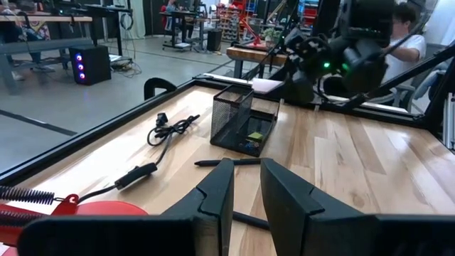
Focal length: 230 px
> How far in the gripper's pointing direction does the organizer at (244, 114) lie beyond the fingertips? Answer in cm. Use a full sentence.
Counting only the direction the gripper points, the organizer at (244, 114) is ahead of the jaw tips by 37.0 centimetres.
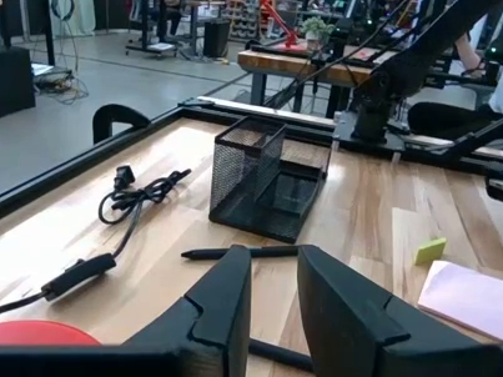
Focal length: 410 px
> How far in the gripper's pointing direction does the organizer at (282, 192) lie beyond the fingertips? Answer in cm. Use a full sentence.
Counting only the direction the gripper points, the organizer at (282, 192) is ahead of the jaw tips by 40.4 centimetres.
